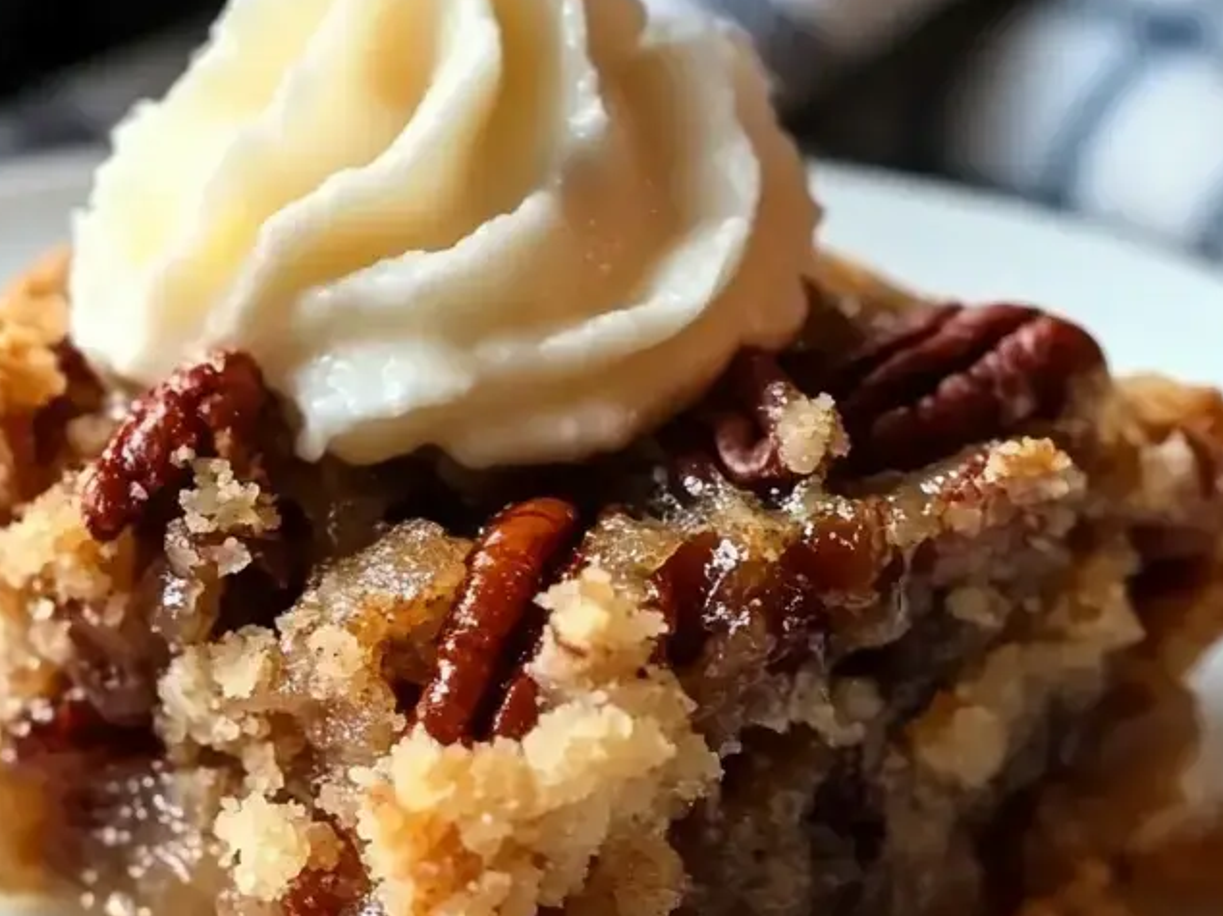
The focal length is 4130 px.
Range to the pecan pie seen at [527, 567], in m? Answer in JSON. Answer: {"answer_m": 0.266}
